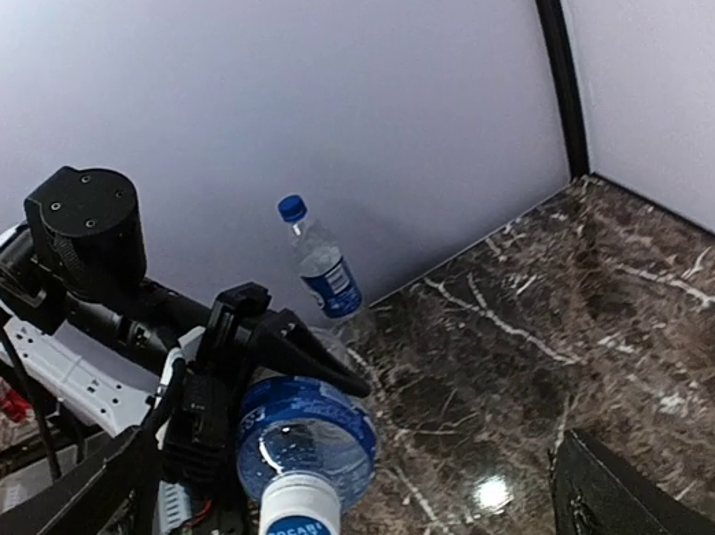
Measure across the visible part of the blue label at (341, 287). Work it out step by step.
Physical size ≈ 5.3 cm
Edge pixels: (318, 299), (355, 281)
Size in the image = √((355 - 318)² + (299 - 281)²) = 41 px
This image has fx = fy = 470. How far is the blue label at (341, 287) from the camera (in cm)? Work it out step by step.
Distance = focal length × physical size / size in the image = 470 × 5.3 / 41 = 60.8 cm
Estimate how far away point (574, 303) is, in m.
0.56
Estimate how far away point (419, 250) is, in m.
0.76
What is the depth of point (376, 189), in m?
0.69
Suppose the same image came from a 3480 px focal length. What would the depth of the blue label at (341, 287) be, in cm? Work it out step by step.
Distance = focal length × physical size / size in the image = 3480 × 5.3 / 41 = 449.9 cm
